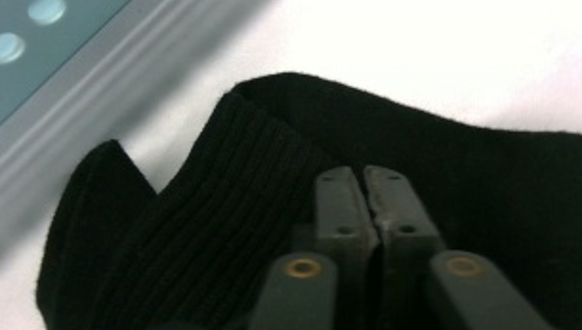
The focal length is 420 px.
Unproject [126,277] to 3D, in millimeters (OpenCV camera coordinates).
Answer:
(-38, 26, 100)

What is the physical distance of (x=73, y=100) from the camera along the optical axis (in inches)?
5.23

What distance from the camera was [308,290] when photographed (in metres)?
0.06

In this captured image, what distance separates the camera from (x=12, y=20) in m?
0.11

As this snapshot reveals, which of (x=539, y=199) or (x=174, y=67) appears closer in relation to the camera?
(x=539, y=199)

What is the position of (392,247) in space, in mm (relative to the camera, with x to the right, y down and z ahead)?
(19, 15, 75)

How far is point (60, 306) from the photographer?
4.00 inches

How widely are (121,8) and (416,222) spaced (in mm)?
112

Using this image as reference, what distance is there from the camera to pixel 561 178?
0.09 metres

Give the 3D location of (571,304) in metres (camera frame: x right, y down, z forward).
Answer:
(0.064, 0.032, 0.088)

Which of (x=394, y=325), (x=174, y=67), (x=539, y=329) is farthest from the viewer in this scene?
(x=174, y=67)

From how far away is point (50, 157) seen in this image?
131 millimetres

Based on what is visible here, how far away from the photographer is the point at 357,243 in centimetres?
7.5

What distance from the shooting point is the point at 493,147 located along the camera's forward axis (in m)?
0.10

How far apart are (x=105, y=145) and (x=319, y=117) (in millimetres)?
65

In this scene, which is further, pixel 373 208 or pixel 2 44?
pixel 2 44

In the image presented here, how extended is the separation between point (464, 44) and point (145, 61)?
3.85 inches

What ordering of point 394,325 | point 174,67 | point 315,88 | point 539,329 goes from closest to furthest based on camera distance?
1. point 539,329
2. point 394,325
3. point 315,88
4. point 174,67

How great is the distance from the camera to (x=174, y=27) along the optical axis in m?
0.13

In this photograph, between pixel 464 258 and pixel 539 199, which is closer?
pixel 464 258
